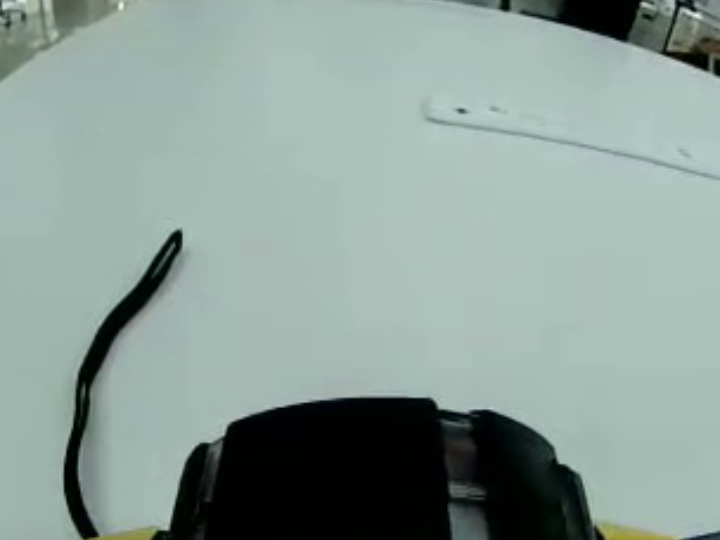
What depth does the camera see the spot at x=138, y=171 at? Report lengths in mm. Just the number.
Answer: 283
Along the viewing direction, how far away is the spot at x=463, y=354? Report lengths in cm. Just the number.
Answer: 19.8
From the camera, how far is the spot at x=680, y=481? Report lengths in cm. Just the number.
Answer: 15.3
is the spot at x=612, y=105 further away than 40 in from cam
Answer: No.
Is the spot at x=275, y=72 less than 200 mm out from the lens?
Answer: No.
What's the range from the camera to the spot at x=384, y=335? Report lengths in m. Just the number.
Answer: 0.202
